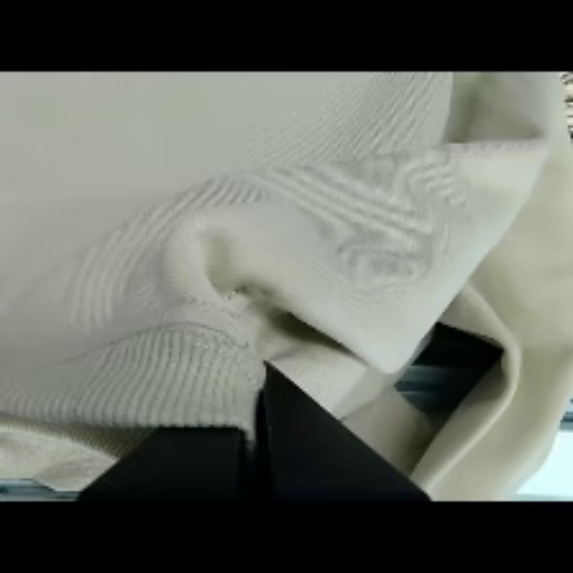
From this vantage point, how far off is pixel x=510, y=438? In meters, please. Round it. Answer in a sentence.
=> The distance from the camera to pixel x=510, y=438 is 0.41 m.
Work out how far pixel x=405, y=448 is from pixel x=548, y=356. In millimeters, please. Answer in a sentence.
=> The distance of pixel x=405, y=448 from pixel x=548, y=356 is about 123 mm.
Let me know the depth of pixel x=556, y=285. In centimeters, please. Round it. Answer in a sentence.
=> The camera is separated from pixel x=556, y=285 by 41 cm.
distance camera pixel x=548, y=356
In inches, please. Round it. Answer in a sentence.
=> Pixel x=548, y=356 lies at roughly 16 in from the camera.
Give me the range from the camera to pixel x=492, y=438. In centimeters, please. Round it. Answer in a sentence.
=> Along the camera's viewing axis, pixel x=492, y=438 is 41 cm out.
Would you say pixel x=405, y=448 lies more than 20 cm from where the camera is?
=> Yes
